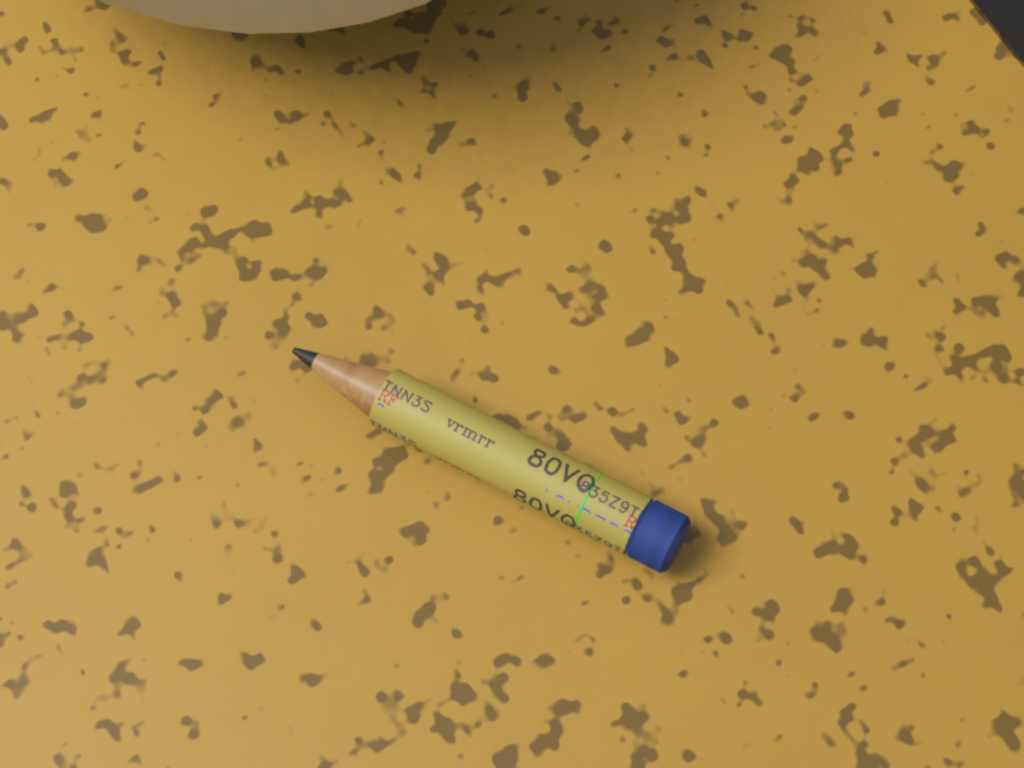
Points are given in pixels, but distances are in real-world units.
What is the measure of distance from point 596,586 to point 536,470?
0.029 m

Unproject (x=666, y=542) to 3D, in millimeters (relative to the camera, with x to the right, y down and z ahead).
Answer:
(34, 34, 456)

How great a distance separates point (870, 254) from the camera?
50.2 centimetres

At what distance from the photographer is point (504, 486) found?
466 millimetres

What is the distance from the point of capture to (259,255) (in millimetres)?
502

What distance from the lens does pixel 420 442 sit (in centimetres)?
47.1

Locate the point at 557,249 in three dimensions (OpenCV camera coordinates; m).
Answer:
(0.011, -0.032, 0.502)

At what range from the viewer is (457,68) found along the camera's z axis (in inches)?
20.64

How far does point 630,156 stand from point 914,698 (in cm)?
14.9

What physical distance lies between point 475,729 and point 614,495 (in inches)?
2.33

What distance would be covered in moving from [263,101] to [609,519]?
0.144 m

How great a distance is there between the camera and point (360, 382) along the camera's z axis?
474mm

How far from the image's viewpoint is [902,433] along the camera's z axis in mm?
482

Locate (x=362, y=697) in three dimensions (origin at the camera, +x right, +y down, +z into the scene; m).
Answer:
(-0.032, 0.068, 0.455)

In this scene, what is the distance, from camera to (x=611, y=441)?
18.93 inches

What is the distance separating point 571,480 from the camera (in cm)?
46.1

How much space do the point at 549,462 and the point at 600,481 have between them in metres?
0.012

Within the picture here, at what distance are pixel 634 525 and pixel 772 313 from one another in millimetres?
70
